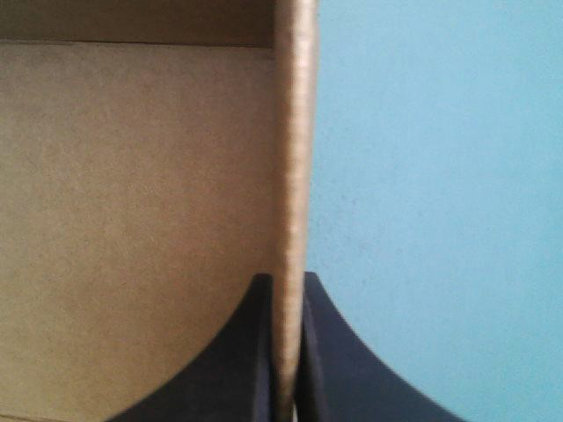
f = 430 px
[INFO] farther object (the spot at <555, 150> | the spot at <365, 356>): the spot at <555, 150>
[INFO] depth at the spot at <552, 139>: 42.7 cm
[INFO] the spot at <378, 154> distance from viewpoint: 41.3 cm
